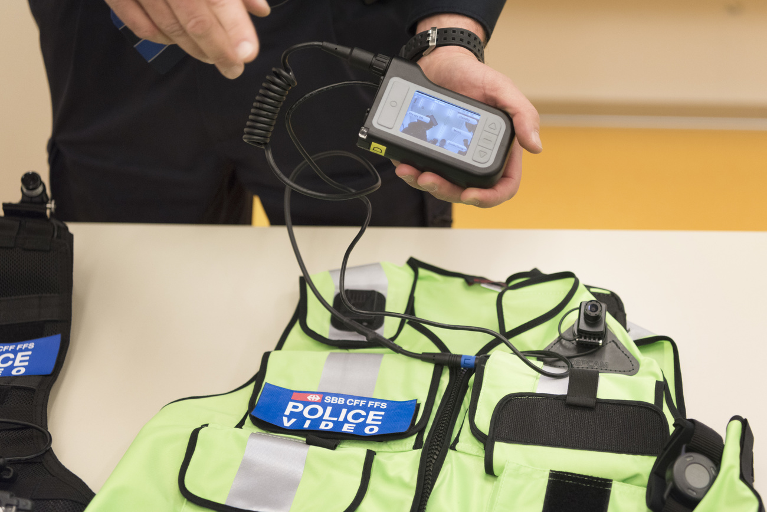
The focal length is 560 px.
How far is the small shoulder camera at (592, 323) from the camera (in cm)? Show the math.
Edges: (591, 300), (591, 345)
True size ≈ 5.5 cm
Apparent size = 345 - 300 = 45 px
Depth = focal length · true size / apparent size = 560 · 5.5 / 45 = 68.4 cm
